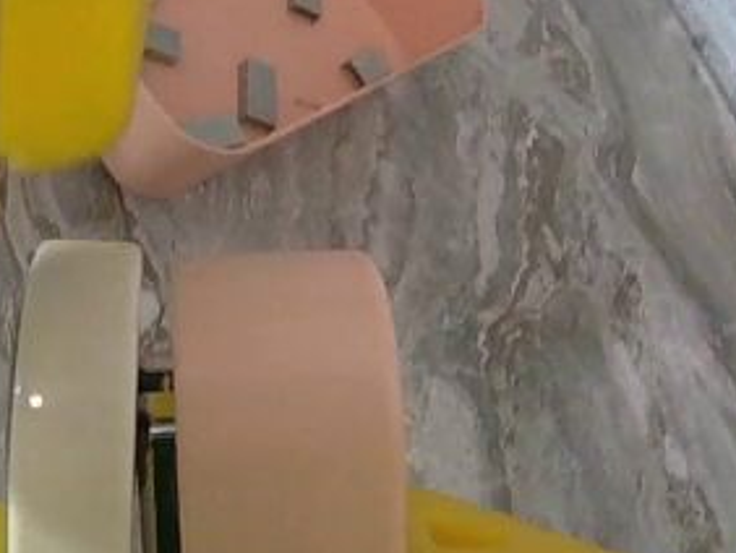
the depth at the staples at (259, 92)?
a: 21.1cm
b: 12.3cm
c: 62.0cm
d: 36.2cm
d: 36.2cm
Which is closer: the point at (311, 29), the point at (150, 470)?
a: the point at (150, 470)
b: the point at (311, 29)
a: the point at (150, 470)
Which is further into the scene, the point at (217, 283) or the point at (413, 212)?
a: the point at (413, 212)
b: the point at (217, 283)
a: the point at (413, 212)
